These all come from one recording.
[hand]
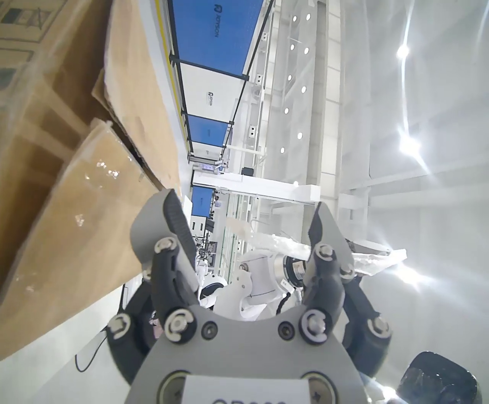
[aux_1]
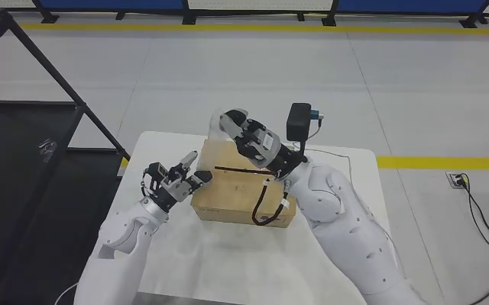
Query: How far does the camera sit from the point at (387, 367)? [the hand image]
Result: 5.36 m from the camera.
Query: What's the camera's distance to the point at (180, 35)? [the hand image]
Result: I'd estimate 2.15 m.
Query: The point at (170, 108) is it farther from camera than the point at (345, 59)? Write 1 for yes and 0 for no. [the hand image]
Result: 0
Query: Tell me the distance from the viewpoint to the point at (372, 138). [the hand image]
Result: 7.57 m, roughly.
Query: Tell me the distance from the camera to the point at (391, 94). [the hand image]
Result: Around 6.72 m.
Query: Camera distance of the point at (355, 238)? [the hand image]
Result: It's 7.96 m away.
